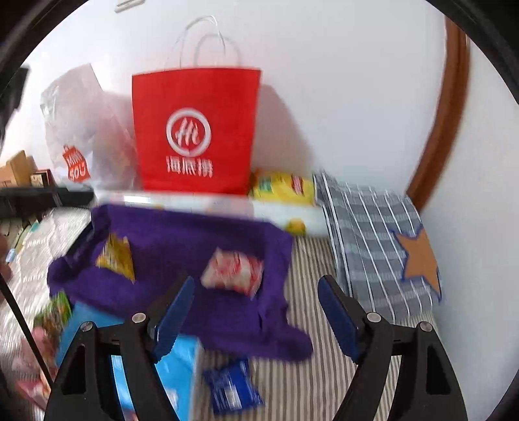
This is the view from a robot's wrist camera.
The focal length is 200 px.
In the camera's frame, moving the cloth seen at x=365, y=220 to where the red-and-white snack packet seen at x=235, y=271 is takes 242mm to the left, 71mm down and 91mm back.
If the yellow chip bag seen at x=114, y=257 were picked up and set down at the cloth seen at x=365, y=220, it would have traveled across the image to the right.
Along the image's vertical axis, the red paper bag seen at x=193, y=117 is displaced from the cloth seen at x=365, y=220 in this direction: up.
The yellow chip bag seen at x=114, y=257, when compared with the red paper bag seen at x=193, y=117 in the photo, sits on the left.
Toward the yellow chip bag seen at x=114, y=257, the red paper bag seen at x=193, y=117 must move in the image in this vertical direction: down.
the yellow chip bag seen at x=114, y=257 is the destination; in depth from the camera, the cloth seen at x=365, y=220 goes closer
